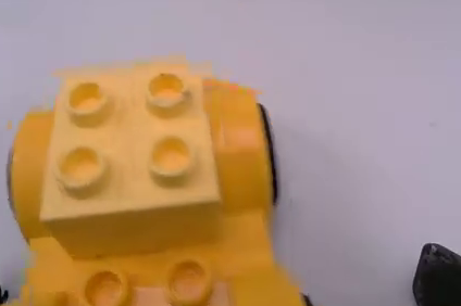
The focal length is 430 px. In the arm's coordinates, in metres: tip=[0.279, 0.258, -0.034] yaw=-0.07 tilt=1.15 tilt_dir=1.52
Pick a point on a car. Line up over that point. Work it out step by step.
Car: pixel (236, 226)
Spot straight below the gripper: (207, 272)
Error right in the picture ~ 0.007 m
Error up in the picture ~ 0.004 m
Picture right, in the arm's axes = (cos(yaw), sin(yaw)) = (cos(-0.07), sin(-0.07)) = (0.998, -0.070)
Picture up, in the arm's axes = (-sin(yaw), cos(yaw)) = (0.070, 0.998)
Move = error right * picture right + error up * picture up = 0.007 * (0.998, -0.070) + 0.004 * (0.070, 0.998) = (0.007, 0.004) m
New position = tip + move = (0.279, 0.258) + (0.007, 0.004) = (0.286, 0.262) m
Length of the move = sqrt(0.007**2 + 0.004**2) = 0.008 m
Lined up before the move (within 0.02 m)? 0.008 < 0.02, so yes
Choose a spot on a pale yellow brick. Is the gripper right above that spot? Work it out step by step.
Pale yellow brick: pixel (140, 142)
Spot straight below the gripper: (207, 272)
Error right in the picture ~ -0.011 m
Error up in the picture ~ 0.014 m
Picture right, in the arm's axes = (cos(yaw), sin(yaw)) = (cos(-0.07), sin(-0.07)) = (0.998, -0.070)
Picture up, in the arm's axes = (-sin(yaw), cos(yaw)) = (0.070, 0.998)
Move = error right * picture right + error up * picture up = -0.011 * (0.998, -0.070) + 0.014 * (0.070, 0.998) = (-0.010, 0.015) m
New position = tip + move = (0.279, 0.258) + (-0.010, 0.015) = (0.269, 0.273) m
Length of the move = sqrt((-0.010)**2 + 0.015**2) = 0.018 m
Lined up (within 0.02 m)? 0.018 < 0.02, so yes
